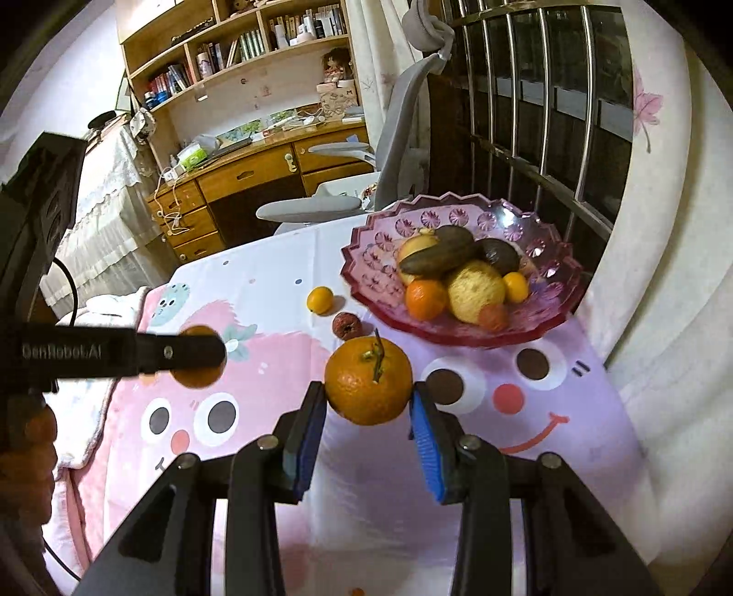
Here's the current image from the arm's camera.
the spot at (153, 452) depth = 24 cm
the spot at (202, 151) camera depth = 108 cm
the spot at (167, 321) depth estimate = 41 cm
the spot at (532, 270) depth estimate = 31 cm
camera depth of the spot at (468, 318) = 28 cm
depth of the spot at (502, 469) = 6 cm
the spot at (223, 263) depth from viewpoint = 49 cm
